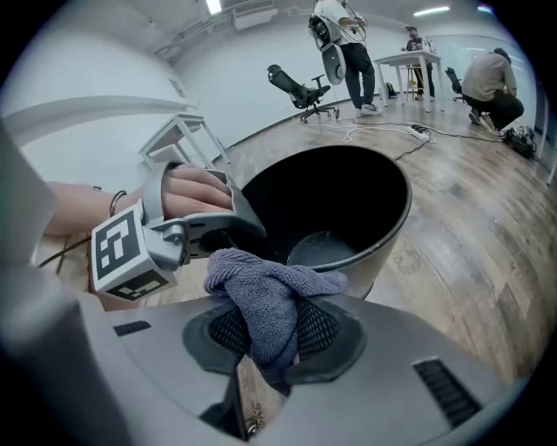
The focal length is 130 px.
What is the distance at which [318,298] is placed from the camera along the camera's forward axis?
0.074 m

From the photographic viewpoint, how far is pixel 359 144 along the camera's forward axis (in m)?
0.695

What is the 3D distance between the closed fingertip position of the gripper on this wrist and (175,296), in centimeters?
61.5

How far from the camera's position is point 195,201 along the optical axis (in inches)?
4.45

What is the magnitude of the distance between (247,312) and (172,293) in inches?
26.22

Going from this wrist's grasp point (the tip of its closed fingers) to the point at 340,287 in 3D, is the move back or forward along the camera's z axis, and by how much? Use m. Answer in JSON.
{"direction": "back", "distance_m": 0.023}

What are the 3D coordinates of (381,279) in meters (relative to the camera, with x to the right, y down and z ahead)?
(0.233, 0.131, 0.235)

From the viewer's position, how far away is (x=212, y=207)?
0.385ft

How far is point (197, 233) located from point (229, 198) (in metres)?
0.050

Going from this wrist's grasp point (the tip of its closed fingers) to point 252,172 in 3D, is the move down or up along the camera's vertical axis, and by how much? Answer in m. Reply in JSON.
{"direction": "up", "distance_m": 0.431}

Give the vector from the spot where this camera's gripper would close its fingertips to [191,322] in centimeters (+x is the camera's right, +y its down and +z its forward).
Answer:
(-3.1, -0.8, -6.3)

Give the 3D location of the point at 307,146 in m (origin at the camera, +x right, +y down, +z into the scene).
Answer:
(0.242, -0.591, 0.959)

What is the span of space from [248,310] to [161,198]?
11.9cm

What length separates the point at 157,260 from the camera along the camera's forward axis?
88 mm

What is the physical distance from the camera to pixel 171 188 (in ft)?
0.349

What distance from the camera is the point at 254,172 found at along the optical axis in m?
0.989

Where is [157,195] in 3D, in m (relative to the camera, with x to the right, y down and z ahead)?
(-0.109, -0.023, 0.094)

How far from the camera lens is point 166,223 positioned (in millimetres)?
93

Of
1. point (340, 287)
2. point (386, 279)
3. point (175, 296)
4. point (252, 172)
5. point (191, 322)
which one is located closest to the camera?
point (191, 322)

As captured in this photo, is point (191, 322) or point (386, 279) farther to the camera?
point (386, 279)

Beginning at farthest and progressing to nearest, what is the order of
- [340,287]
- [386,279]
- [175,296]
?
[175,296] → [386,279] → [340,287]

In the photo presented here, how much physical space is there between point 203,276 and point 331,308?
53.9 centimetres

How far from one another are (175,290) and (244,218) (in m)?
0.627

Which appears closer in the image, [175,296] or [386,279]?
[386,279]

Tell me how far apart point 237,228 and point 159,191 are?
8.5 centimetres

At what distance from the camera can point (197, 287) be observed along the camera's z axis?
42.9 centimetres
